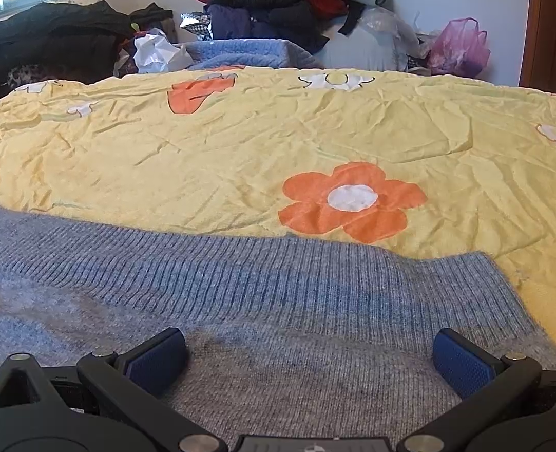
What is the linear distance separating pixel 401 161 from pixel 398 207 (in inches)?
2.76

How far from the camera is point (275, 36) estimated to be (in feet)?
4.765

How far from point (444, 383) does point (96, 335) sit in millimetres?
129

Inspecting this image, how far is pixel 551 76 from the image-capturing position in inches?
64.11

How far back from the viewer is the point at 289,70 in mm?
577

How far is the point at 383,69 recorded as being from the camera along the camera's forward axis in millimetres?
1582

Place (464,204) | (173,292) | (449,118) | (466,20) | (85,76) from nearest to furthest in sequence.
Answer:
(173,292)
(464,204)
(449,118)
(85,76)
(466,20)

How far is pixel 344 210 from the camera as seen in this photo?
0.783 ft

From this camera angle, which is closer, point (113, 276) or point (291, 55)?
point (113, 276)

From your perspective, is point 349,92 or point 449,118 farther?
point 349,92

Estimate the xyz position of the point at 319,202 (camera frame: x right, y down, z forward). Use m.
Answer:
(0.027, -0.016, 0.250)

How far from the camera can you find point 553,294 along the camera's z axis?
0.156m

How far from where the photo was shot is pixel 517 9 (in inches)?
61.57

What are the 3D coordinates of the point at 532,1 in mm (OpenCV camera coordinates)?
(1350, -1267, 1483)

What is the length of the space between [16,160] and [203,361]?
384 mm

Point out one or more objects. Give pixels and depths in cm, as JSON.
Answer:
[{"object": "blue-grey knit sweater", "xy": [226, 311], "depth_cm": 16.1}, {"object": "yellow flowered bedspread", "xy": [369, 126], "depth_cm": 35.0}]

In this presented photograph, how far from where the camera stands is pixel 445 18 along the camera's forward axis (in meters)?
1.779

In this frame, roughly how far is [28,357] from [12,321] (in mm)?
98
